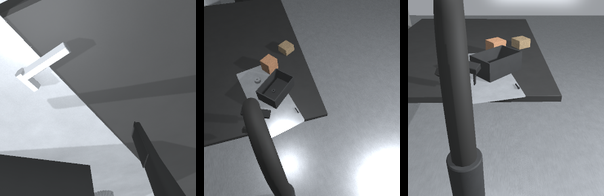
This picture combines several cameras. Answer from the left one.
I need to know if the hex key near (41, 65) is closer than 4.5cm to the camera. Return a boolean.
False
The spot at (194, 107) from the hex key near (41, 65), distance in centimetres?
Roughly 14.9cm
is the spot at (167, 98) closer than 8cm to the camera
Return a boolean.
False
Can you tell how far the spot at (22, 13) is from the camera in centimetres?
Roughly 8.8cm
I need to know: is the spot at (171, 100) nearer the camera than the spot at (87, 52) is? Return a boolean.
False
